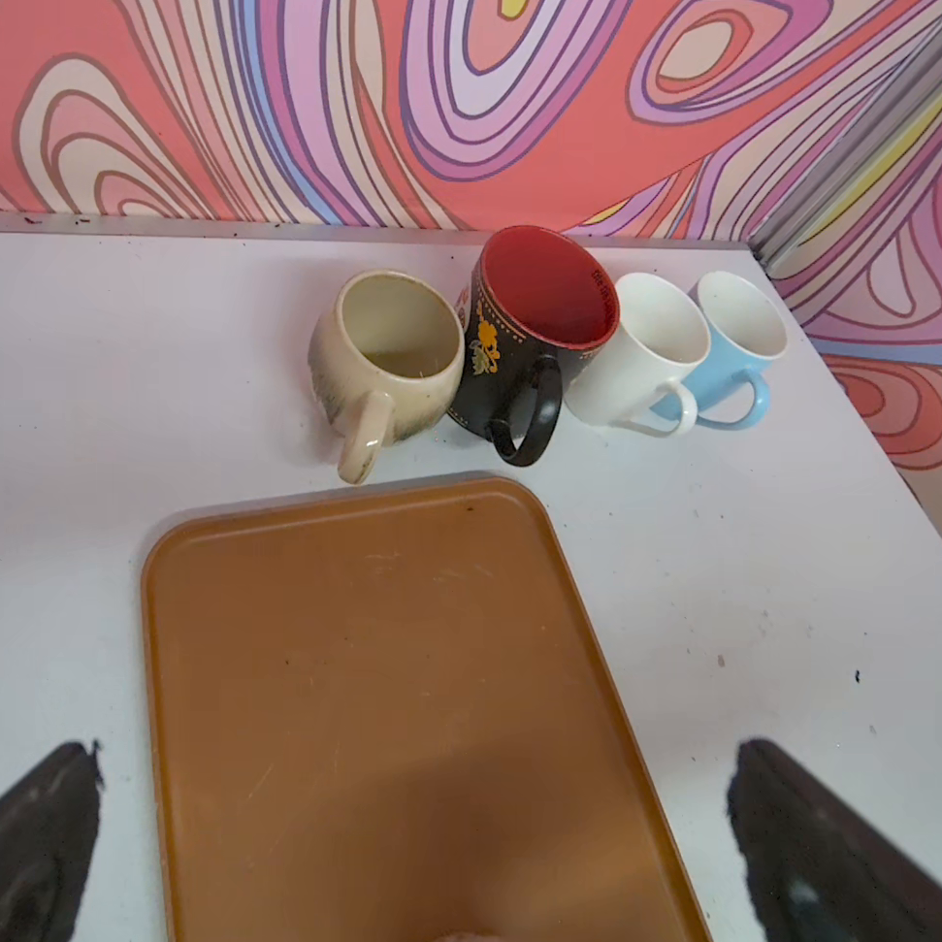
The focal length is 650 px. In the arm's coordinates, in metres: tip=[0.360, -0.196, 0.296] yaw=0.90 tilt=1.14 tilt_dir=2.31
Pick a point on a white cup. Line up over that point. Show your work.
White cup: pixel (631, 384)
Going straight down, the gripper lands at: (215, 894)
Gap right in the image ≈ 0.239 m
Gap up in the image ≈ 0.286 m
Image right, in the arm's axes = (cos(yaw), sin(yaw)) = (cos(0.90), sin(0.90)) = (0.622, 0.783)
Image up, in the arm's axes = (-sin(yaw), cos(yaw)) = (-0.783, 0.622)
Move = gap right * image right + gap up * image up = 0.239 * (0.622, 0.783) + 0.286 * (-0.783, 0.622) = (-0.075, 0.365) m
New position = tip + move = (0.360, -0.196) + (-0.075, 0.365) = (0.285, 0.169) m
Distance to move = sqrt((-0.075)^2 + 0.365^2) = 0.373 m
Lined up to begin with (within 0.02 m)? 0.373 >= 0.02, so no
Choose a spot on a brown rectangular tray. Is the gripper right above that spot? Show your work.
Brown rectangular tray: pixel (404, 789)
Going straight down, the gripper lands at: (215, 894)
Gap right in the image ≈ 0.092 m
Gap up in the image ≈ 0.045 m
Image right, in the arm's axes = (cos(yaw), sin(yaw)) = (cos(0.90), sin(0.90)) = (0.622, 0.783)
Image up, in the arm's axes = (-sin(yaw), cos(yaw)) = (-0.783, 0.622)
Move = gap right * image right + gap up * image up = 0.092 * (0.622, 0.783) + 0.045 * (-0.783, 0.622) = (0.022, 0.100) m
New position = tip + move = (0.360, -0.196) + (0.022, 0.100) = (0.382, -0.096) m
Distance to move = sqrt(0.022^2 + 0.100^2) = 0.102 m
Lined up (within 0.02 m)? 0.102 >= 0.02, so no
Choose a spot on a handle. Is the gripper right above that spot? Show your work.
Handle: pixel (365, 437)
Going straight down, the gripper lands at: (215, 894)
Gap right in the image ≈ 0.043 m
Gap up in the image ≈ 0.203 m
Image right, in the arm's axes = (cos(yaw), sin(yaw)) = (cos(0.90), sin(0.90)) = (0.622, 0.783)
Image up, in the arm's axes = (-sin(yaw), cos(yaw)) = (-0.783, 0.622)
Move = gap right * image right + gap up * image up = 0.043 * (0.622, 0.783) + 0.203 * (-0.783, 0.622) = (-0.132, 0.160) m
New position = tip + move = (0.360, -0.196) + (-0.132, 0.160) = (0.228, -0.036) m
Distance to move = sqrt((-0.132)^2 + 0.160^2) = 0.207 m
Lined up (within 0.02 m)? 0.207 >= 0.02, so no
